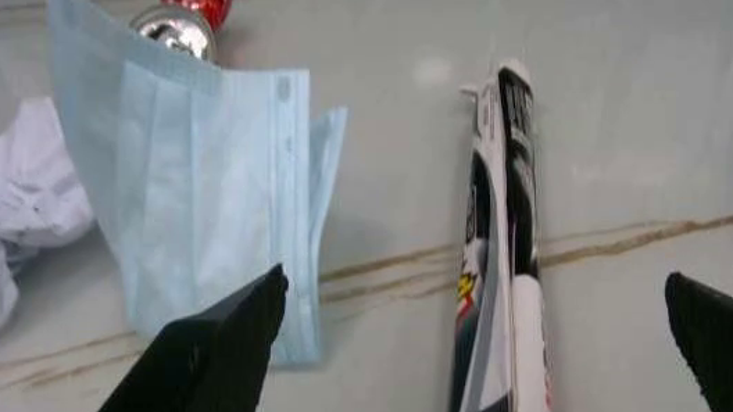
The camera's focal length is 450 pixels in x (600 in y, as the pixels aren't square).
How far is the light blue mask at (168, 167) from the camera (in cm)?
17.3
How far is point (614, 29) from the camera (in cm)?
30.8
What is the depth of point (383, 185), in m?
0.230
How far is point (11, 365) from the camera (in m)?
0.181
